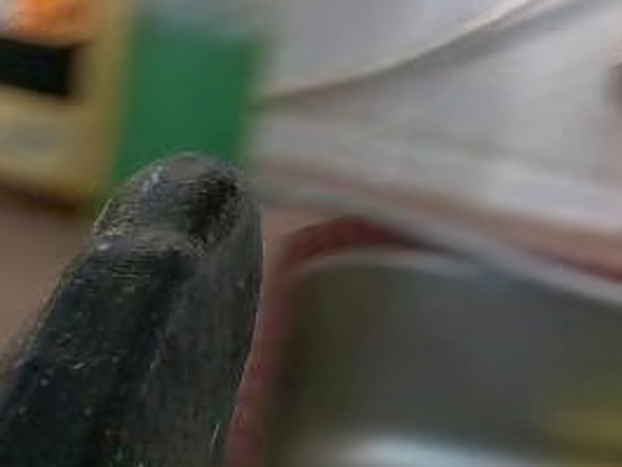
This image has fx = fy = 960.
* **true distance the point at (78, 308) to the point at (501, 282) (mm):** 516
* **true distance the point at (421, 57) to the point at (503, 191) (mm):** 110
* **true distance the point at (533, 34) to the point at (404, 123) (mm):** 104
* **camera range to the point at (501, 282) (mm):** 571
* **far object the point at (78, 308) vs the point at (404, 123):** point at (404, 123)
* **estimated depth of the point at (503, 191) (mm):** 640
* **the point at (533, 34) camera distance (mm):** 596
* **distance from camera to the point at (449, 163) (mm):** 636
